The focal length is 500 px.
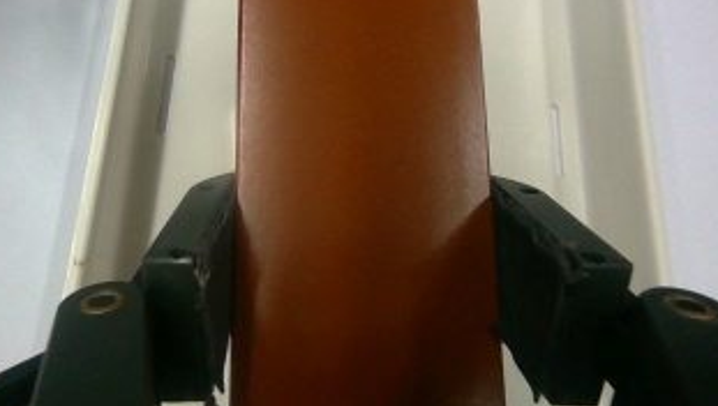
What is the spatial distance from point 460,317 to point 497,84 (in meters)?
0.171

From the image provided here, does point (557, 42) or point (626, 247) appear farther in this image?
point (557, 42)

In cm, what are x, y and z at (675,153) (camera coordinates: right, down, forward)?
(15.2, -2.4, 25.6)

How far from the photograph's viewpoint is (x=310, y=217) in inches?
3.48

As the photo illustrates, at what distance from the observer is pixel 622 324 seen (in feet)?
0.238

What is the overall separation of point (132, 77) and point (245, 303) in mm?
125

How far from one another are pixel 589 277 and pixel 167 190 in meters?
0.158

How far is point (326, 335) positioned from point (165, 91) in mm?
147

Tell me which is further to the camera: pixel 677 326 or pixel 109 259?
pixel 109 259

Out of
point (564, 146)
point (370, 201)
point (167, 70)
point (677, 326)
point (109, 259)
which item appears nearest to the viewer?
point (677, 326)

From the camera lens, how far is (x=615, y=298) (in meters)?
0.072

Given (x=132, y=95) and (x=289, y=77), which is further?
(x=132, y=95)

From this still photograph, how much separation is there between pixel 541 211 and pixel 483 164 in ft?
0.045

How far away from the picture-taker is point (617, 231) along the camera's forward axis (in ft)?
0.692

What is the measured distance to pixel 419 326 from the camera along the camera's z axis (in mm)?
87

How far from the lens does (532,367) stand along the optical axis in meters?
0.081

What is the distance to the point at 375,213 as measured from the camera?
0.295ft

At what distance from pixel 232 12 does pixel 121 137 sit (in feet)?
0.257

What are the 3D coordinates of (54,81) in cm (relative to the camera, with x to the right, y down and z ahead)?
(-12.1, -4.8, 18.7)

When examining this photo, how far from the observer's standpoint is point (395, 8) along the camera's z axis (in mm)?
97

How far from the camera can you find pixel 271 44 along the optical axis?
0.305 ft

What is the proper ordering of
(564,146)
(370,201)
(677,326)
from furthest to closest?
(564,146), (370,201), (677,326)

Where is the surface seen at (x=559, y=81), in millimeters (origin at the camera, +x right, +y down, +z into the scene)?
(93, -57, 243)
